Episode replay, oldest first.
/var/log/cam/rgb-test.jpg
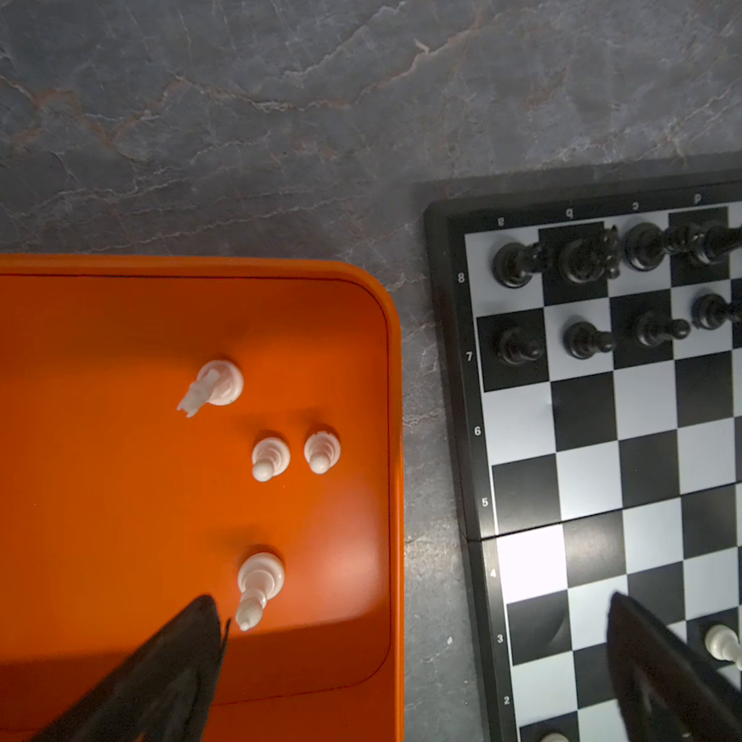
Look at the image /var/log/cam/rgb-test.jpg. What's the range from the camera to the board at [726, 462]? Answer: 0.208 meters
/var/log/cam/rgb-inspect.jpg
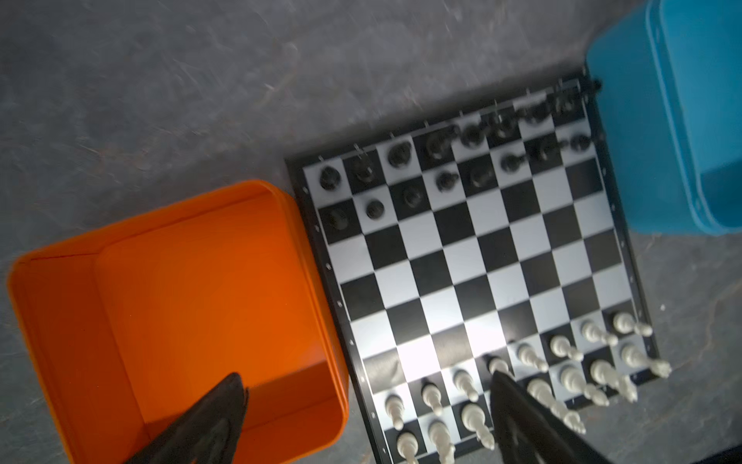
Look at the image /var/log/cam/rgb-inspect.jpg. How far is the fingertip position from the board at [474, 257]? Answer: 0.165 meters
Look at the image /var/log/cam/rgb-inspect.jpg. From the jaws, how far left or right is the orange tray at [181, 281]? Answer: left by 0.160 meters
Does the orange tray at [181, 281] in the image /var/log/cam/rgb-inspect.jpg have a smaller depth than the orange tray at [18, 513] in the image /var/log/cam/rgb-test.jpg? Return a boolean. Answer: false
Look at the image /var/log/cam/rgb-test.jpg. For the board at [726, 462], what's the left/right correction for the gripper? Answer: right by 0.158 meters
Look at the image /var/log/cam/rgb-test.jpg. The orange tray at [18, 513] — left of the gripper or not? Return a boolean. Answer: true
